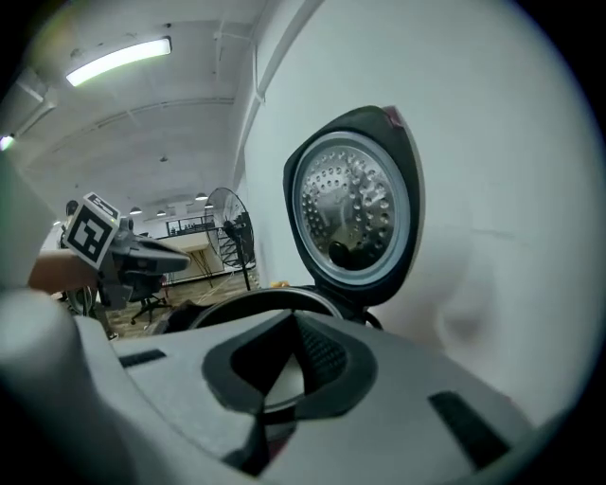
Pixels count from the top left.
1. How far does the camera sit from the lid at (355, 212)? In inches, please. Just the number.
7.2
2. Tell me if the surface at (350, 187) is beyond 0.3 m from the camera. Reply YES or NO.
NO.
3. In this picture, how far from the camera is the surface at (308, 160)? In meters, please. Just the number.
0.227
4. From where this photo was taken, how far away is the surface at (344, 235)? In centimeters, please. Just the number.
21.6
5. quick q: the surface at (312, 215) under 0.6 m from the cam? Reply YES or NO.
YES.
